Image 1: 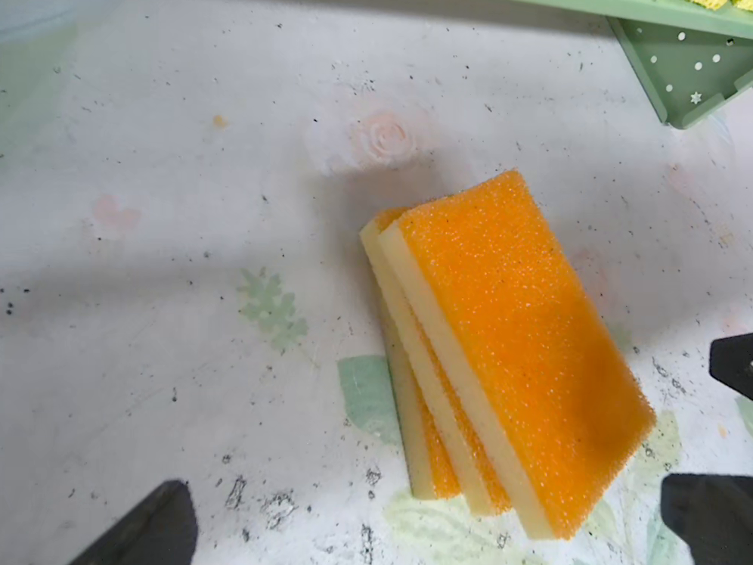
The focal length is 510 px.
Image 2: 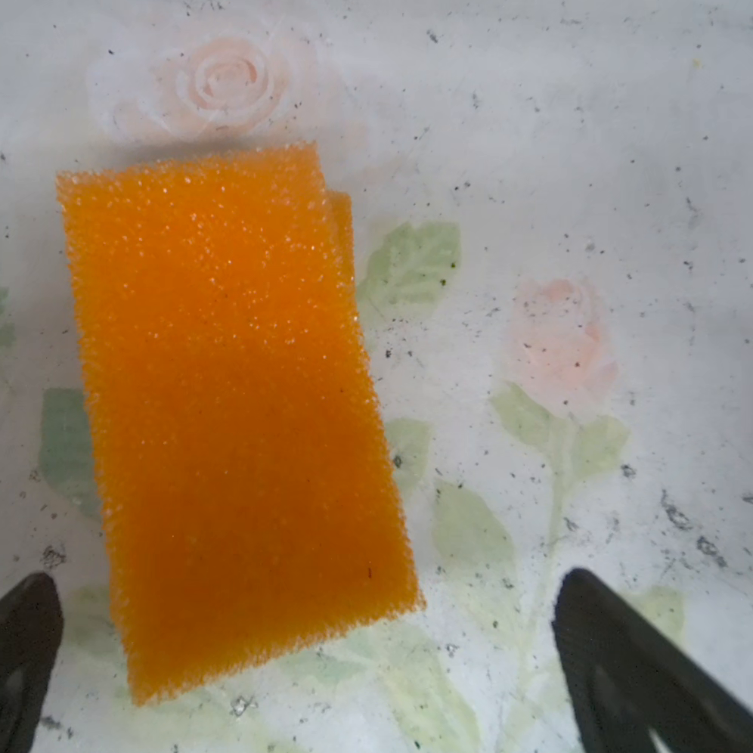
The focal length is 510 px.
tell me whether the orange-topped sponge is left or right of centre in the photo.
left
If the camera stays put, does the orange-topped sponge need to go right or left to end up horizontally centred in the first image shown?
left
